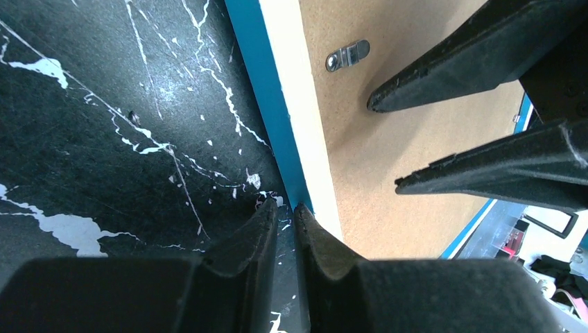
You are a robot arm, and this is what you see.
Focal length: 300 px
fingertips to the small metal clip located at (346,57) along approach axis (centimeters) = 3.5
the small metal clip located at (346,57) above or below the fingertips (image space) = above
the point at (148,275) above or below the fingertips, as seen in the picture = below
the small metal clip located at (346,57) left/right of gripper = right
